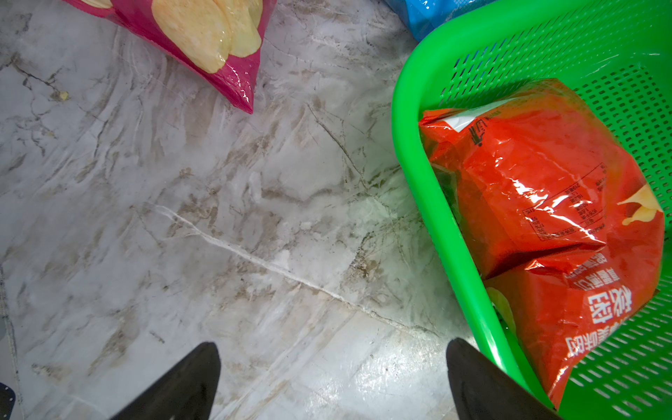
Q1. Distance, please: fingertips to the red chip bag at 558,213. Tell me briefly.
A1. From the fingertips, the distance to the red chip bag at 558,213 comes to 15.4 centimetres.

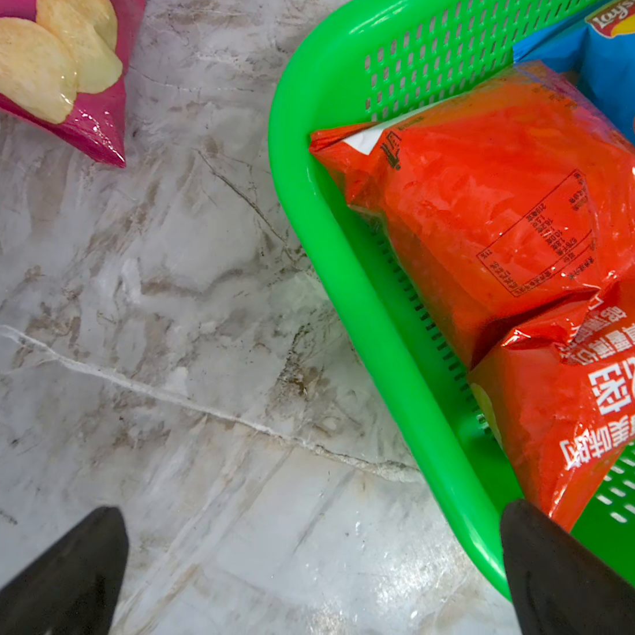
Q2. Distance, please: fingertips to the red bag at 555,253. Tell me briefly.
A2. From the fingertips, the distance to the red bag at 555,253 comes to 13.2 centimetres.

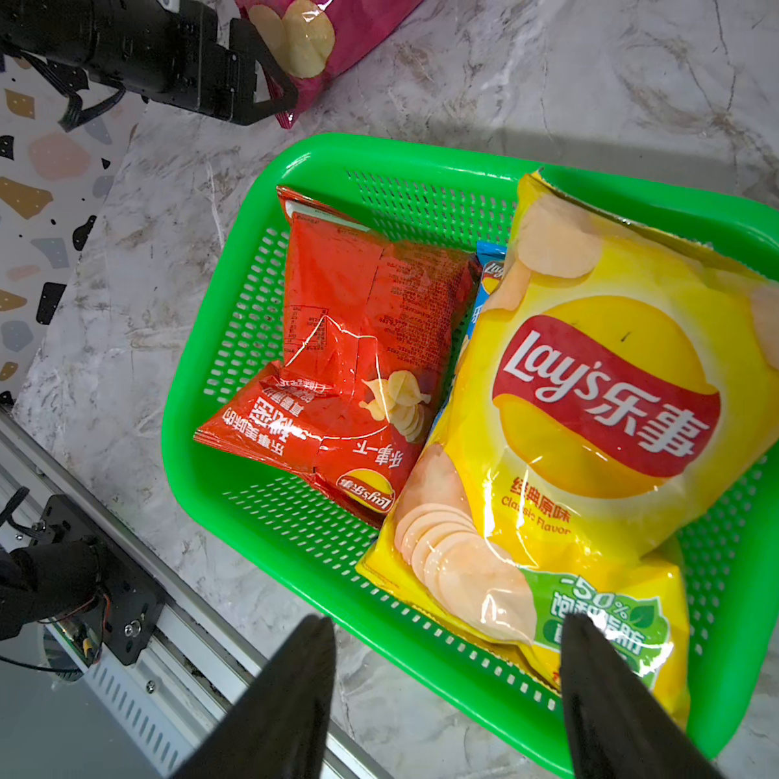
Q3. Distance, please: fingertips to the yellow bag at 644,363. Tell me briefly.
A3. From the fingertips, the distance to the yellow bag at 644,363 comes to 11.6 centimetres.

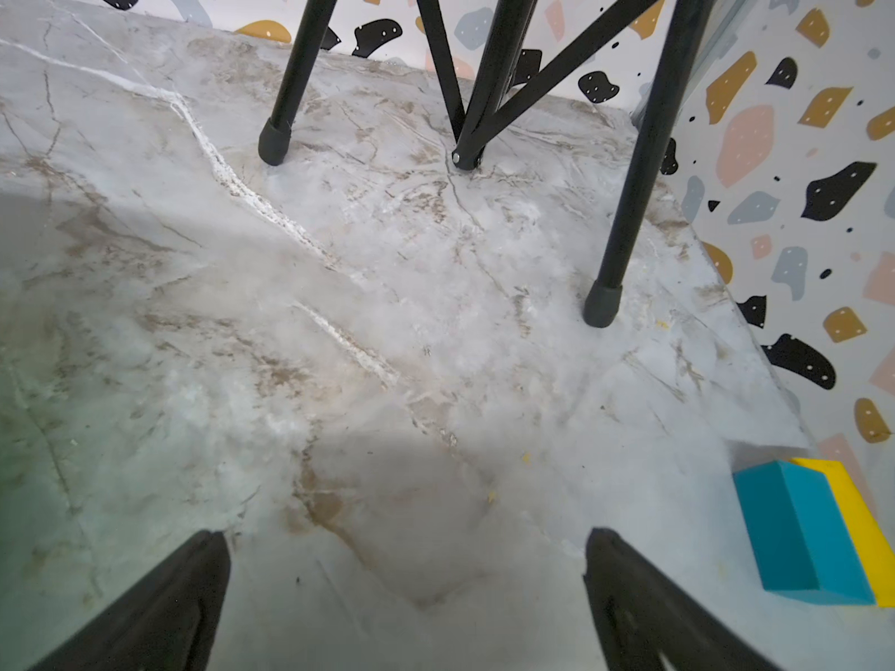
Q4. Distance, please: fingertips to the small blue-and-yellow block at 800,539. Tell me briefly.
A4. From the fingertips, the distance to the small blue-and-yellow block at 800,539 comes to 18.2 centimetres.

